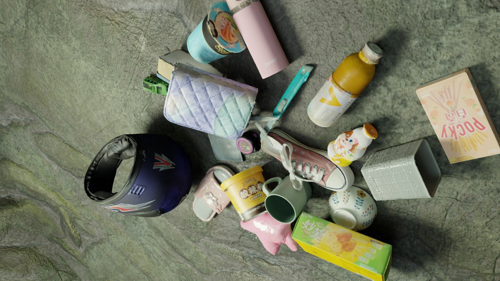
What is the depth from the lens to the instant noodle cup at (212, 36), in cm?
80.1
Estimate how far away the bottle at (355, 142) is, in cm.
74.7
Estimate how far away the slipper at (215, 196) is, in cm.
110.2
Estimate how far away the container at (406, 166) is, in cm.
70.4
